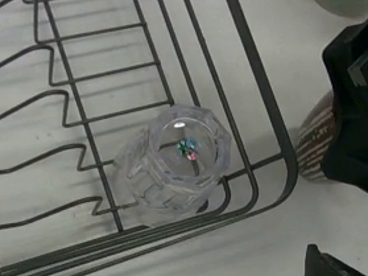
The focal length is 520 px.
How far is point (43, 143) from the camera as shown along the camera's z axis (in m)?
0.352

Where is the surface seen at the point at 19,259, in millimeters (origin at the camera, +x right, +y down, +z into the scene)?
(-106, 78, 323)

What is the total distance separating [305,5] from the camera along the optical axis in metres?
0.442

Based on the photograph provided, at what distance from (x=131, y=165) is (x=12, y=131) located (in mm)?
100

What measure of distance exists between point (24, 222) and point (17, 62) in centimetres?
11.3

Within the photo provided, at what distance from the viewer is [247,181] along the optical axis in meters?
0.377

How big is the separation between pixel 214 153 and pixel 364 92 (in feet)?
0.266

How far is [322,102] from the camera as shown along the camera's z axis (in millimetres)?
340

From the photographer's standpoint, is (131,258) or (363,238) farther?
(363,238)

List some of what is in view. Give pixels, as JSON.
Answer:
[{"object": "glass", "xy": [173, 160]}]

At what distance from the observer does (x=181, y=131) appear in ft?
0.908

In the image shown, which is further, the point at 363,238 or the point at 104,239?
the point at 363,238

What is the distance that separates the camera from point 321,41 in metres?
0.435

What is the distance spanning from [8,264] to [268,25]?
269mm

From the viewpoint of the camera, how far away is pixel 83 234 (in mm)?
338

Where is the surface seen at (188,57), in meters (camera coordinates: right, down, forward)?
(0.003, -0.060, 0.399)

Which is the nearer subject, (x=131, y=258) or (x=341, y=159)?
(x=341, y=159)

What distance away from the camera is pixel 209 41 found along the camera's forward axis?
1.339ft
